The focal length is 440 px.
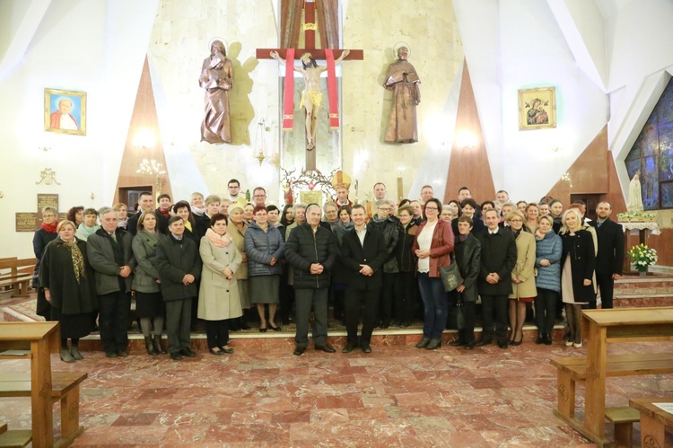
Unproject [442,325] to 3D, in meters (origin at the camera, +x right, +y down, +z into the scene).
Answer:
(1.16, 1.11, 4.79)

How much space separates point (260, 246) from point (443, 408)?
260 cm

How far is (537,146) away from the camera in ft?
36.9

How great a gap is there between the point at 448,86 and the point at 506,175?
2.76 meters

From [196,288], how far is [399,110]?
7.53 metres

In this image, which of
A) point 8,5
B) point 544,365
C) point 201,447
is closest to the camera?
point 201,447

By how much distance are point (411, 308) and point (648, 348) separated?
2671mm

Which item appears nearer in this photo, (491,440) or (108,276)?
(491,440)

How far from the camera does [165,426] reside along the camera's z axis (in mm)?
2939

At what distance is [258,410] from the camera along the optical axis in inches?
125

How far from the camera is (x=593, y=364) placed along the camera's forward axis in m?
2.75

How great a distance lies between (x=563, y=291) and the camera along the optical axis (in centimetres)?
487

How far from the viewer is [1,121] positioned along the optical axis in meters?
10.3

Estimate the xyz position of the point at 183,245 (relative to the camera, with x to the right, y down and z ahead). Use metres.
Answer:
(-1.56, 0.22, 4.47)

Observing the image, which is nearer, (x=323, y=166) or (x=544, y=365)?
(x=544, y=365)

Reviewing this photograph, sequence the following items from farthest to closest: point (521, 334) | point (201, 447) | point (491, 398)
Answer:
1. point (521, 334)
2. point (491, 398)
3. point (201, 447)

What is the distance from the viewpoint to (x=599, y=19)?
1072 centimetres

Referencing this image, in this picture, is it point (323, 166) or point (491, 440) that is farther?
point (323, 166)

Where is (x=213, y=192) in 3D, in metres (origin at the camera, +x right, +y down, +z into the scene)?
(-3.04, -0.77, 10.82)

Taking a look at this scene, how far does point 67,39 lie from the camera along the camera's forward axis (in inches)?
436

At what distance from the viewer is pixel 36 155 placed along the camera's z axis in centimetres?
1066

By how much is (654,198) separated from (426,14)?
6893 mm

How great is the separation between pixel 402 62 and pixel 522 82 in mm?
3336
